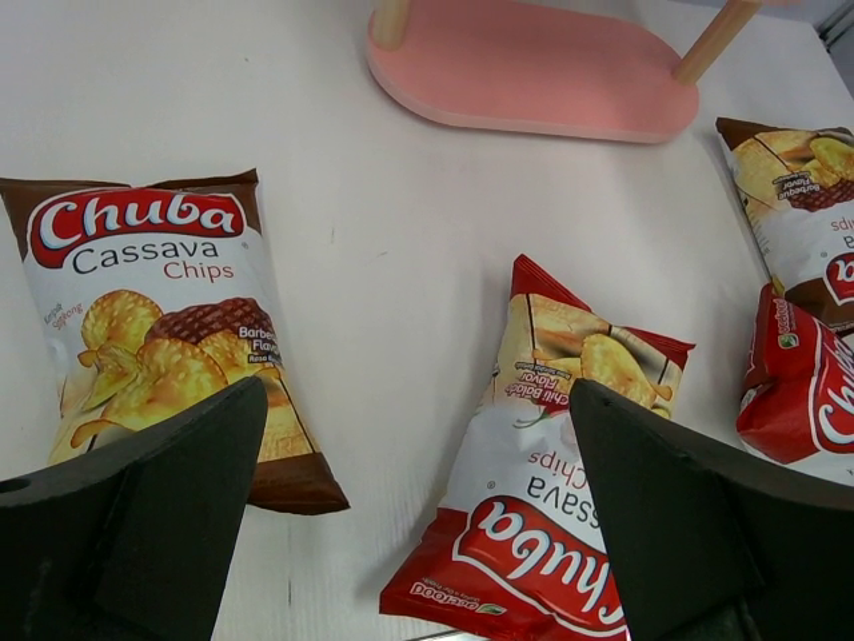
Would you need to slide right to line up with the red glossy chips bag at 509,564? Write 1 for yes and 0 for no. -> 1
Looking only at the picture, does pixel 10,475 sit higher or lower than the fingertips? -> Lower.
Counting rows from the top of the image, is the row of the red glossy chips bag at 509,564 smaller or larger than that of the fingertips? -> Larger.
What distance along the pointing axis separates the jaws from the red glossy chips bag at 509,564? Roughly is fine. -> 12 mm.
